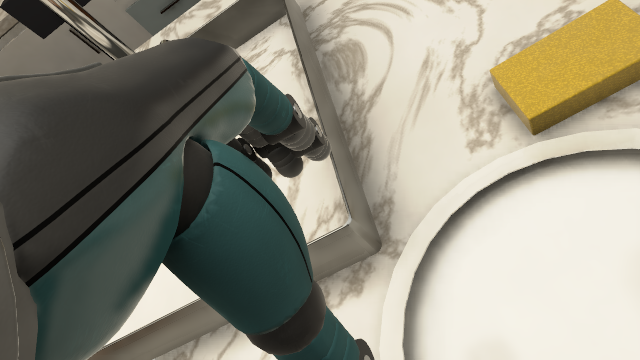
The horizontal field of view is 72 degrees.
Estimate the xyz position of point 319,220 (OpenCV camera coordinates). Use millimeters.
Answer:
(-1, 47, 520)

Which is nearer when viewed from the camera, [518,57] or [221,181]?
[221,181]

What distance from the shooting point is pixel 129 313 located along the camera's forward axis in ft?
0.245

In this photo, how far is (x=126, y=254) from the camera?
67mm

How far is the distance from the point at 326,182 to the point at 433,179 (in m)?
0.134

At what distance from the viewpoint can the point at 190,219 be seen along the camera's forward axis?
0.088 metres

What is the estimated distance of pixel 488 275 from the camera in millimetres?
388

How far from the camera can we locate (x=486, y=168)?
1.405 ft

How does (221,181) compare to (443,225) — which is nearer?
(221,181)

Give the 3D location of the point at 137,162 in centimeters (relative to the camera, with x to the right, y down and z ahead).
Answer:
(-2.9, -0.3, 7.1)

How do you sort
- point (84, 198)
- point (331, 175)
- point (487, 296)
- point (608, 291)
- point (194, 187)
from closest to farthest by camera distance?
point (84, 198), point (194, 187), point (608, 291), point (487, 296), point (331, 175)

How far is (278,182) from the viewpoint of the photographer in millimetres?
585

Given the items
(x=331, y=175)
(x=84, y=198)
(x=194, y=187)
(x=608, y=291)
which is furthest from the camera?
(x=331, y=175)

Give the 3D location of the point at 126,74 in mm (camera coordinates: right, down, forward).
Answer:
(-38, -21, 87)

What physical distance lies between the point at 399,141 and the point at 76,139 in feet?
1.541

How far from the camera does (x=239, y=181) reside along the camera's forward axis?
91 mm

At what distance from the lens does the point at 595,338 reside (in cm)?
32.8

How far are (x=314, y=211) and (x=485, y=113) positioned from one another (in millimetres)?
220

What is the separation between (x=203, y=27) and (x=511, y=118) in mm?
539

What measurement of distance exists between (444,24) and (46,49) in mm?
2448

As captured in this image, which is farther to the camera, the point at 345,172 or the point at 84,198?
the point at 345,172

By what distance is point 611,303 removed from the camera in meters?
0.333

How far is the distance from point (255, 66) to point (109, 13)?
1943mm
